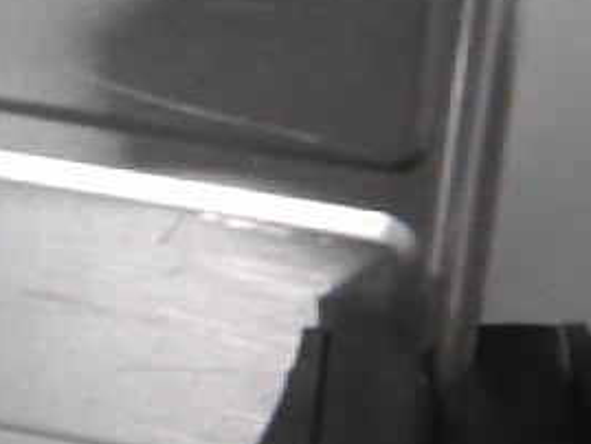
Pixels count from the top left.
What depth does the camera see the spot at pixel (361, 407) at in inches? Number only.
4.0
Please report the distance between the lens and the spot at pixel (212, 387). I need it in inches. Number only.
5.9
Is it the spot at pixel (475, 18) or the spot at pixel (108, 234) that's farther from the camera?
spot at pixel (108, 234)
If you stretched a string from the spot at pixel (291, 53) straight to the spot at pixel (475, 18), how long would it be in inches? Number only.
0.9
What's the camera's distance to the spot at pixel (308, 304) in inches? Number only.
5.4
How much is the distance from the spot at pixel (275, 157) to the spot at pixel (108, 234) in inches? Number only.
1.0
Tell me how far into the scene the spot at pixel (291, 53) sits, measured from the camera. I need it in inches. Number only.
5.0
